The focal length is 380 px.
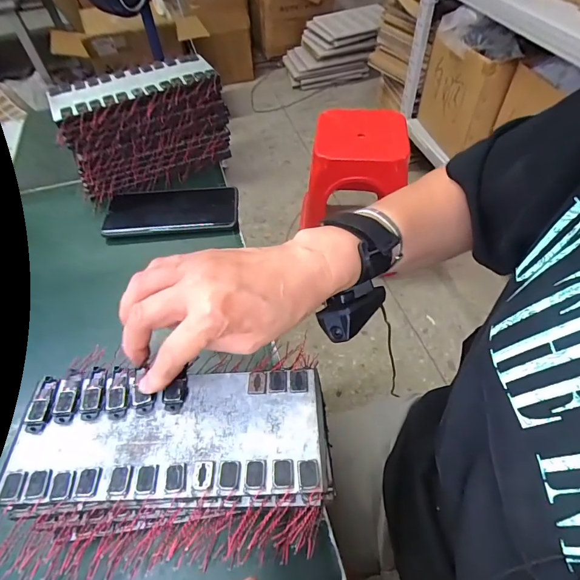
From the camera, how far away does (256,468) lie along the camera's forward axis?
236mm

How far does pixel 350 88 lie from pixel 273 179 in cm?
86.5

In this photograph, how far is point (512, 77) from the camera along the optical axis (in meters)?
1.063

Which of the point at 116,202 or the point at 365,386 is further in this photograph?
the point at 365,386

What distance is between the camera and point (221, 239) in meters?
0.455

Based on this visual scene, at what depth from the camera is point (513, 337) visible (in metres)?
0.210

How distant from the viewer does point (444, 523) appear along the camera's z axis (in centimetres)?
29.0

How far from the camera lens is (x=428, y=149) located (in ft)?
4.402

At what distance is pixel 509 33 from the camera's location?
1029mm

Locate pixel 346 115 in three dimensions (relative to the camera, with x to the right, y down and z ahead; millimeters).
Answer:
(167, -521, 1136)

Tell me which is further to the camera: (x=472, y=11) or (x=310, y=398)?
(x=472, y=11)

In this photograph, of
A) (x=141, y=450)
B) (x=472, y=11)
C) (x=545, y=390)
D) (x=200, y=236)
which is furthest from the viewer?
(x=472, y=11)

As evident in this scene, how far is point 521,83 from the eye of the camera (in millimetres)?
1059

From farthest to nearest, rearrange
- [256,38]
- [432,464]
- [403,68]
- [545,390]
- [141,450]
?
[256,38], [403,68], [432,464], [141,450], [545,390]

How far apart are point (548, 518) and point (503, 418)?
4.9 centimetres

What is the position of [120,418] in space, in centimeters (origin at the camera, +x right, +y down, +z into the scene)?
(-11.7, 8.9, 26.3)

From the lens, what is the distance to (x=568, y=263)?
19.8cm

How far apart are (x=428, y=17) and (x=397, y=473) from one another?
1.401m

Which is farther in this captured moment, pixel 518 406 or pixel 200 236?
pixel 200 236

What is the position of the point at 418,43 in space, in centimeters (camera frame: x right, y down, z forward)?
(42.8, -81.7, 126.4)

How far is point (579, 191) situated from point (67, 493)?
1.141 feet

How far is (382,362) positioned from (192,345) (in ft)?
3.030

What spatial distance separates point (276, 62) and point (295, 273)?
2226 millimetres
